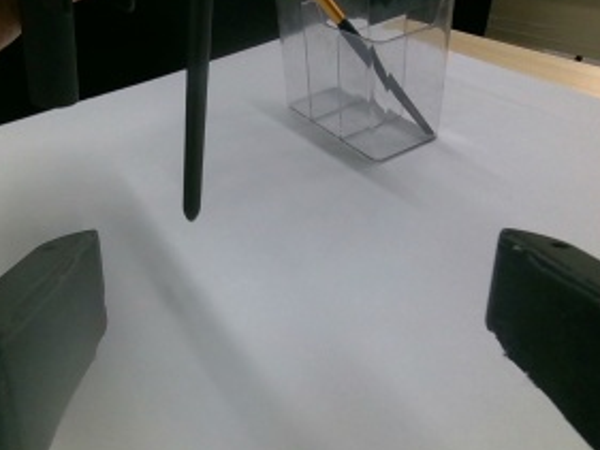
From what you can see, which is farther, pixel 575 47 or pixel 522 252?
pixel 575 47

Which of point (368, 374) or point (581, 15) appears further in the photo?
point (581, 15)

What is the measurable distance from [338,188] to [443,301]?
0.110 metres

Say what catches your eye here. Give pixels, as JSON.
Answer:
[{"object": "clear holder", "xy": [368, 62]}]

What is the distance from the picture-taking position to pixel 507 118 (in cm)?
35.9

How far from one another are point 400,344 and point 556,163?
0.584 feet

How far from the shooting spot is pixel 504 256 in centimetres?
9.4

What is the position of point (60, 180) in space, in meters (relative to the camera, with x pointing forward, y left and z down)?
(0.354, 0.191, -0.036)

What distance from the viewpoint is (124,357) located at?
8.64 inches

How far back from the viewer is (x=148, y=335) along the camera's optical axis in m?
0.228

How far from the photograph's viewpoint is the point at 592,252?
9.77 inches

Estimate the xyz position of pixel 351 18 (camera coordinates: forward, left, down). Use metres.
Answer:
(0.347, -0.037, -0.153)

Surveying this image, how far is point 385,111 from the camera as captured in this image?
1.018 feet

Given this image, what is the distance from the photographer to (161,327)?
232 millimetres

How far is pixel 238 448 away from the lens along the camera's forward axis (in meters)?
0.182

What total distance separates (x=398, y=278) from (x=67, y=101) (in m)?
0.191

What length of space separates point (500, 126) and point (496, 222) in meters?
0.110

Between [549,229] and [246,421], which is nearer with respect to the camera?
[246,421]
